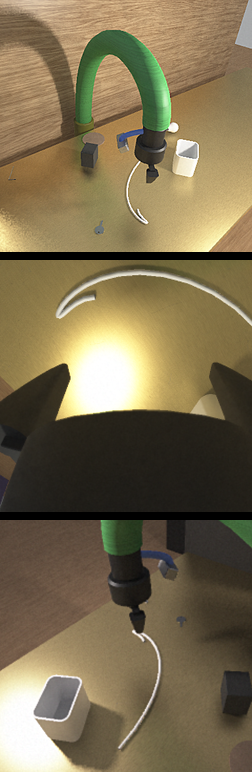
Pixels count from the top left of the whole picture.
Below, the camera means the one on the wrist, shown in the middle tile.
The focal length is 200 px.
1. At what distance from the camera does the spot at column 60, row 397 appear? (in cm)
10.8 cm.
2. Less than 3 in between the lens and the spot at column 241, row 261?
No.
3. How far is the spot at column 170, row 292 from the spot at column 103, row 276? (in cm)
7.8 cm.
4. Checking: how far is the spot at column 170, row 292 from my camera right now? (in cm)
19.8 cm.
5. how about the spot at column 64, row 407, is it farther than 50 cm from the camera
No.
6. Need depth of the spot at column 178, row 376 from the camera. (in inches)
10.7 in.
